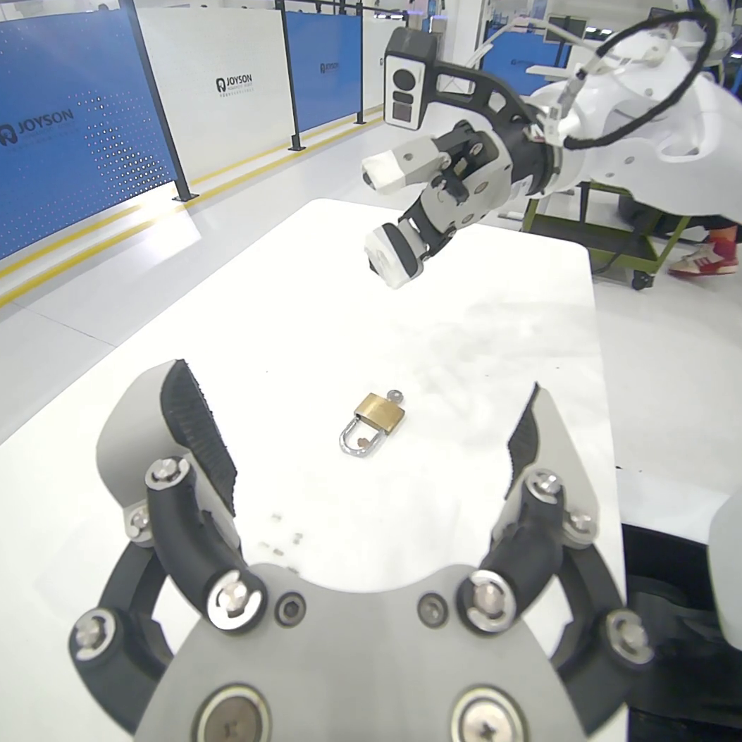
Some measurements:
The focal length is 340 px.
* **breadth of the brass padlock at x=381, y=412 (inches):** 1.7
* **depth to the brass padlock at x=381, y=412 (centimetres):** 35.7
